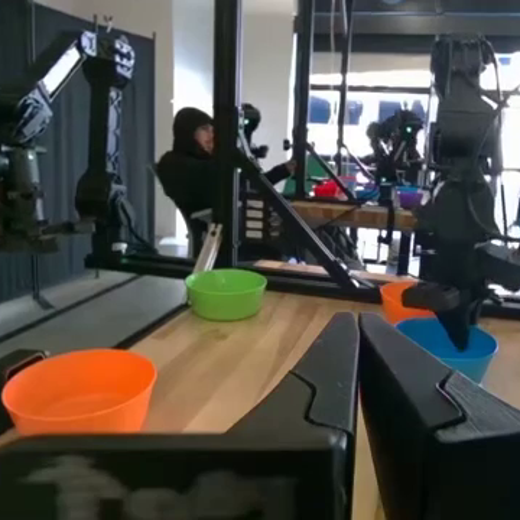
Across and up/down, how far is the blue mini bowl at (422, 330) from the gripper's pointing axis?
10.2 cm to the right, then 21.2 cm down

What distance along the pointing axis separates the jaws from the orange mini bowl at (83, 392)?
26.7 cm

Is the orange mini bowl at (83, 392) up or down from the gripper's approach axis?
Down

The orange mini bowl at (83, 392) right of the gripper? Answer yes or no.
No

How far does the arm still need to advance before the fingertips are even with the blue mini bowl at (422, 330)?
37.9 cm

